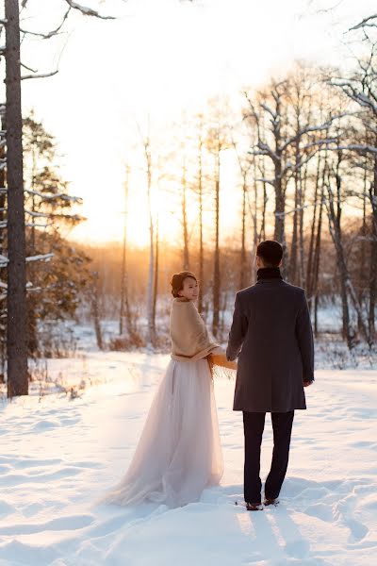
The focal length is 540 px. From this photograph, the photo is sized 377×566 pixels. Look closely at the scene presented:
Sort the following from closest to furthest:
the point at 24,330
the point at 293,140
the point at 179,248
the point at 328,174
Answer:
the point at 24,330 < the point at 293,140 < the point at 328,174 < the point at 179,248

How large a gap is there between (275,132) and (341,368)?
8.29m

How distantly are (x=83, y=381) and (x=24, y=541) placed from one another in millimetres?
8902

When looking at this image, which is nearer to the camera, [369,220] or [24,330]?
[24,330]

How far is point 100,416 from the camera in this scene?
8109 millimetres

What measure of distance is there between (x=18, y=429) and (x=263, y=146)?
12467mm

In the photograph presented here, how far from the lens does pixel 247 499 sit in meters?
4.00

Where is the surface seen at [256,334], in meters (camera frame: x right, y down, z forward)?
(0.49, 0.37, 3.88)

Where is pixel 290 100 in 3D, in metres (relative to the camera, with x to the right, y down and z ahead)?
(4.72, -8.42, 24.94)

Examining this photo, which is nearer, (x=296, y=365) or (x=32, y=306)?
(x=296, y=365)

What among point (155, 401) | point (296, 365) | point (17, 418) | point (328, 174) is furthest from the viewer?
point (328, 174)

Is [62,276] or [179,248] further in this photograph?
[179,248]

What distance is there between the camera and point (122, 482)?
14.5ft

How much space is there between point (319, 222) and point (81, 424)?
22.5 m

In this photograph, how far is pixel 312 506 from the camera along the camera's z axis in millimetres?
4027

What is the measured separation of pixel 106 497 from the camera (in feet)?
14.0

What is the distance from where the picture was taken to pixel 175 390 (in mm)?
4586

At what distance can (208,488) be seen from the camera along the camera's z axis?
444 cm

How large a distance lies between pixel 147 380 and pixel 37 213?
4.42 metres

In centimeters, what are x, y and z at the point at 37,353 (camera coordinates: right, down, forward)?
(-515, 239, 1839)

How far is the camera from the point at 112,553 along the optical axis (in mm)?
3334

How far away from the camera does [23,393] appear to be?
10.4 metres

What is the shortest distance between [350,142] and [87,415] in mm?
17121
